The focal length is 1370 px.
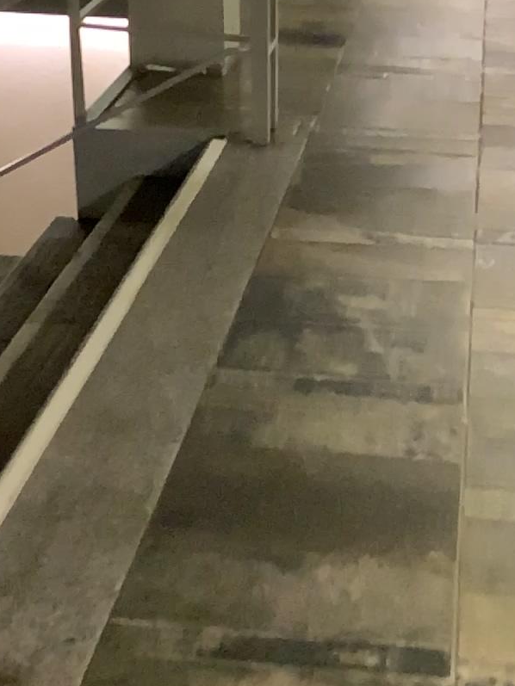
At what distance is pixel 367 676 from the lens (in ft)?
7.18

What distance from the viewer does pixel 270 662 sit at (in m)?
2.23

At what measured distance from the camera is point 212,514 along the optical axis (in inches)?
102

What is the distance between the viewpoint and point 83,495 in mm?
2647

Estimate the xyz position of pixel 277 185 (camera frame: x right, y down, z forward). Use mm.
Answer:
(61, -483, 4165)

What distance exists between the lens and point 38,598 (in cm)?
238

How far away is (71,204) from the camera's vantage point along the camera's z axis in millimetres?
4638

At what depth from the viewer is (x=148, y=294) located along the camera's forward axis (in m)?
3.48

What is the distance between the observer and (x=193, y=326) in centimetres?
330

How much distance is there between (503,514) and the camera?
2.59m
